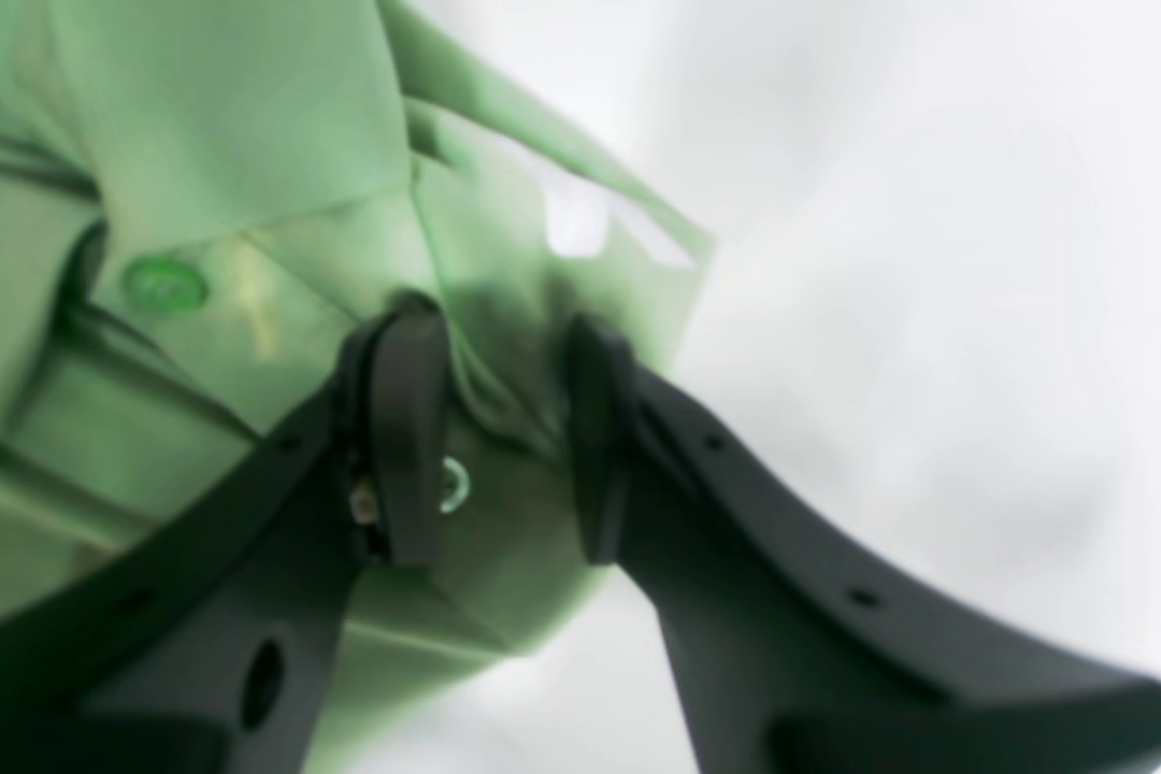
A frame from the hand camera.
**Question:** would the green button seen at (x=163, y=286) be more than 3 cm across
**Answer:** no

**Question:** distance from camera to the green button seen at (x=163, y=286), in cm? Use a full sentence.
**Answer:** In camera coordinates, the green button seen at (x=163, y=286) has a depth of 11.7 cm.

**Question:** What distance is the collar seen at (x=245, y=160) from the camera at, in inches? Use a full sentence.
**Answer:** Seen from the camera, the collar seen at (x=245, y=160) lies at a depth of 4.5 in.

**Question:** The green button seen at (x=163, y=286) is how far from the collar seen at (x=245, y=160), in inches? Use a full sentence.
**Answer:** The distance from the collar seen at (x=245, y=160) to the green button seen at (x=163, y=286) is 1.2 in.

